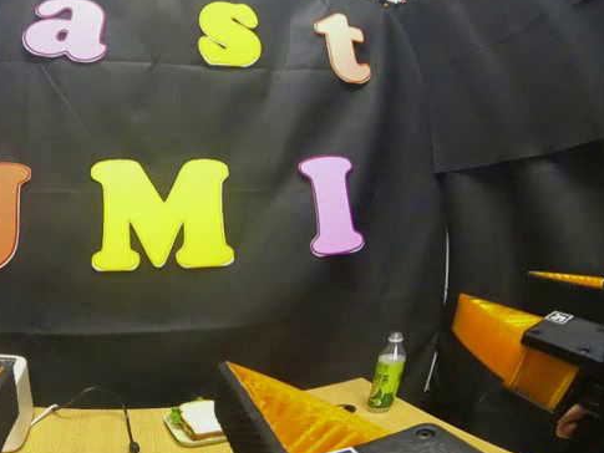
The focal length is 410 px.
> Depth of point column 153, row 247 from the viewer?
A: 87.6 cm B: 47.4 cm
A
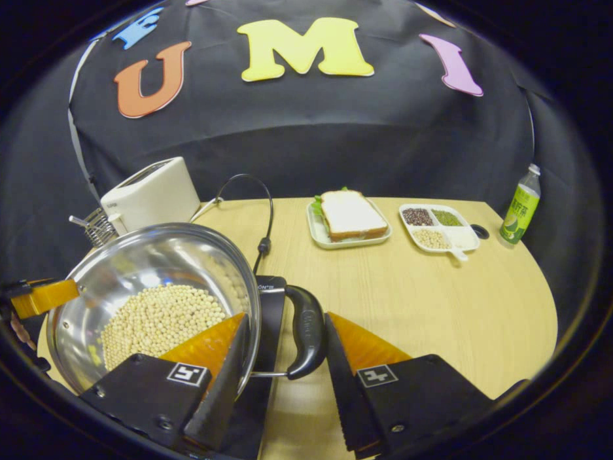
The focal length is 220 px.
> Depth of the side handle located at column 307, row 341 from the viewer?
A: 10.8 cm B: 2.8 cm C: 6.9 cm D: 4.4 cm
A
